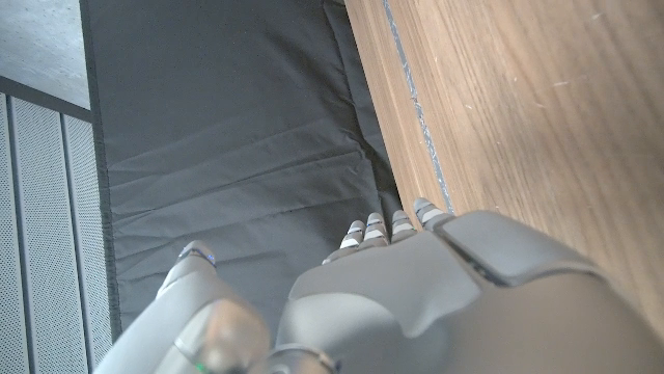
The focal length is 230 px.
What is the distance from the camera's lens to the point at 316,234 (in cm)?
57.4

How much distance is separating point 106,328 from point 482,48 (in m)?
1.68

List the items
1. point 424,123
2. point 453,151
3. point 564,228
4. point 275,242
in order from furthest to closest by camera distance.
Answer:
1. point 275,242
2. point 424,123
3. point 453,151
4. point 564,228

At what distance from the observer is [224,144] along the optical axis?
0.64m

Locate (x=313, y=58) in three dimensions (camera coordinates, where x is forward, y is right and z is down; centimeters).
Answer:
(62.9, -3.6, -33.6)

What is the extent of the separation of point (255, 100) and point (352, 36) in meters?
0.30

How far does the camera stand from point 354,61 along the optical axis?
0.61m

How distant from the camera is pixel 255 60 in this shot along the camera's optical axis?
650 millimetres

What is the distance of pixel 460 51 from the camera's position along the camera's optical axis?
192 mm

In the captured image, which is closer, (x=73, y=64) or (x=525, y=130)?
(x=525, y=130)

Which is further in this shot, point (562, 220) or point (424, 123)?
point (424, 123)

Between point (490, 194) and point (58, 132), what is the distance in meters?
1.90

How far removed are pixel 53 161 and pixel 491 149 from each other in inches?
72.43

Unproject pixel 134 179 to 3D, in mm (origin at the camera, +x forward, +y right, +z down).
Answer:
(663, -553, -36)

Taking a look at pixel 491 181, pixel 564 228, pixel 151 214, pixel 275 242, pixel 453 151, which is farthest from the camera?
pixel 151 214

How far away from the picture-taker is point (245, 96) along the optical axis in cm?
64.3

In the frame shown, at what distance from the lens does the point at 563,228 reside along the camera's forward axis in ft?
0.45

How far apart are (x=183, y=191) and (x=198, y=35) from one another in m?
0.43

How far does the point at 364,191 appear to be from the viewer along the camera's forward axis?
0.57 m

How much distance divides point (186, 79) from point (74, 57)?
894mm

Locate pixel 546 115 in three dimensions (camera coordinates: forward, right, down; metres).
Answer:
(0.131, 0.124, -0.040)

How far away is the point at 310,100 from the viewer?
616mm

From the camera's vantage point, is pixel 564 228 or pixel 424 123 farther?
pixel 424 123
